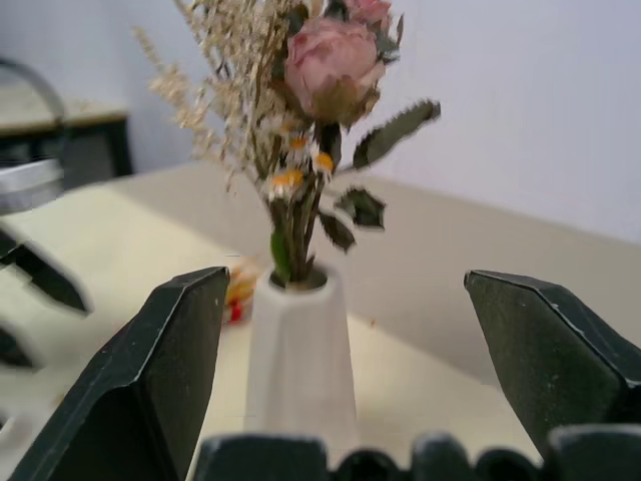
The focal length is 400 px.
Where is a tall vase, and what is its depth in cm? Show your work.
Location: (301, 378)
Edge pixels: (250, 367), (349, 359)
Size in pixels = √((349 - 250)² + (367 - 359)²) = 99 px
Real size ≈ 5.3 cm
Distance from the camera = focal length · real size / size in pixels = 400 · 5.3 / 99 = 21.4 cm
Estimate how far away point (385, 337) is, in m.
0.369
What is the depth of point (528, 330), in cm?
7.8
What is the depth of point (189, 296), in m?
0.075
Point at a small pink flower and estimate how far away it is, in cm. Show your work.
Location: (333, 62)
Edge pixels: (297, 98), (367, 29)
Size in pixels = √((367 - 297)² + (98 - 29)²) = 98 px
Real size ≈ 3.7 cm
Distance from the camera = focal length · real size / size in pixels = 400 · 3.7 / 98 = 15.1 cm
